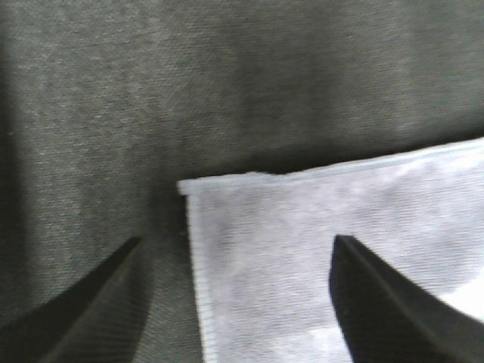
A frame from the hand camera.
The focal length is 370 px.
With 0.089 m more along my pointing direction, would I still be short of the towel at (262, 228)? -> Nope
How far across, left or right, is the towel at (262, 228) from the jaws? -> Right 11 mm
